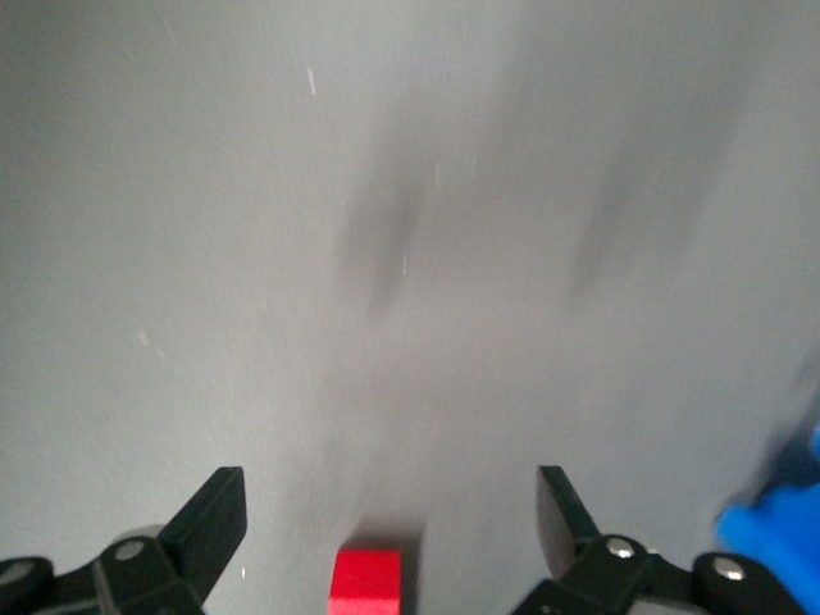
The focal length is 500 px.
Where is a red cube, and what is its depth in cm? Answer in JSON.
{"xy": [365, 586], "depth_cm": 25.3}
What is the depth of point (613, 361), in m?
0.26
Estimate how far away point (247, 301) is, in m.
0.24
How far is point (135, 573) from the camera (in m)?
0.10
